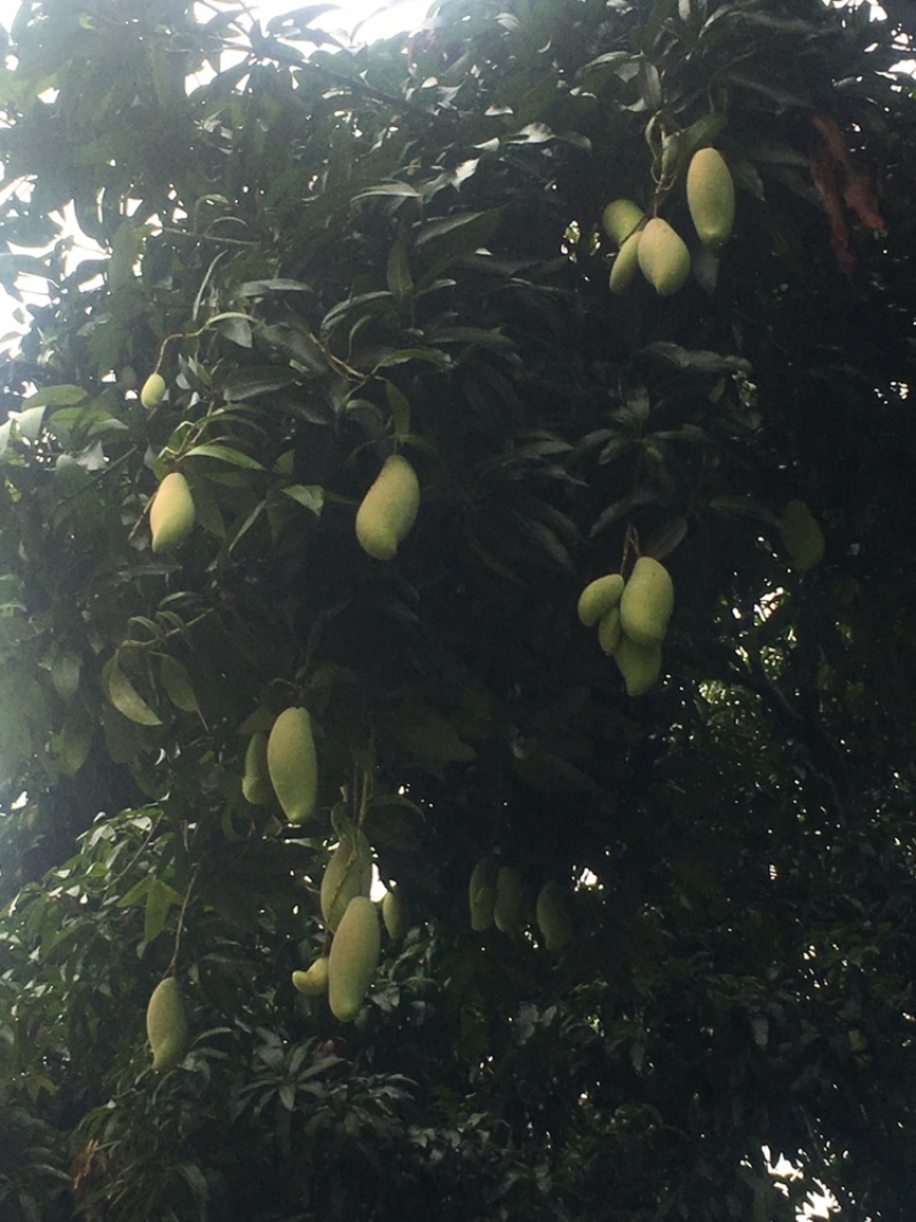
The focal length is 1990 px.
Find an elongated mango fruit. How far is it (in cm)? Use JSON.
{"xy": [353, 959], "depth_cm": 219.1}
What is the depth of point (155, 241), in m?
2.561
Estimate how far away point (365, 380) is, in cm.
221.4
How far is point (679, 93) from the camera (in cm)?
240.3
